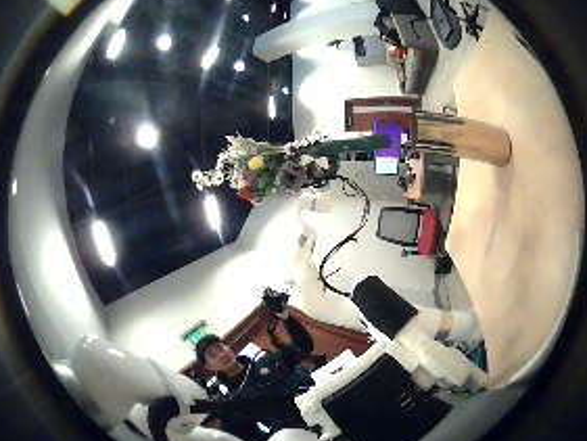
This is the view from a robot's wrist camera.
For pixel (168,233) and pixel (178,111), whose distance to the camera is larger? pixel (168,233)
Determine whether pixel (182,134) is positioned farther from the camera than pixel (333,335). yes
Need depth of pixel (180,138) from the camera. around 2.0 meters
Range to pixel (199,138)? around 2.3 meters
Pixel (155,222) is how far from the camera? around 2.1 meters
